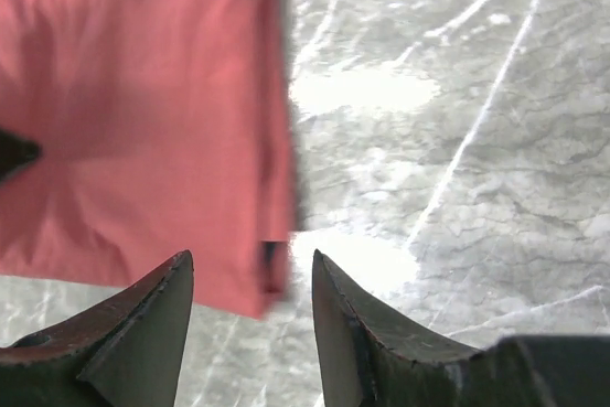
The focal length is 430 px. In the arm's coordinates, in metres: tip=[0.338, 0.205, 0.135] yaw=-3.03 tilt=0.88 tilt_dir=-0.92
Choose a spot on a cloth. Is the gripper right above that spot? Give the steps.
Cloth: pixel (130, 59)
Spot straight below the gripper: (371, 212)
Gap right in the picture ≈ -0.172 m
Gap up in the picture ≈ 0.100 m
Picture right, in the arm's axes = (cos(yaw), sin(yaw)) = (cos(-3.03), sin(-3.03)) = (-0.994, -0.111)
Picture up, in the arm's axes = (-sin(yaw), cos(yaw)) = (0.111, -0.994)
Move = gap right × picture right + gap up × picture up = -0.172 × (-0.994, -0.111) + 0.100 × (0.111, -0.994) = (0.182, -0.080) m
Goal = tip + move = (0.338, 0.205) + (0.182, -0.080) = (0.520, 0.125) m
Distance to move = √(0.182² + (-0.080)²) = 0.199 m
Lined up (within 0.02 m)? 0.199 ≥ 0.02, so no
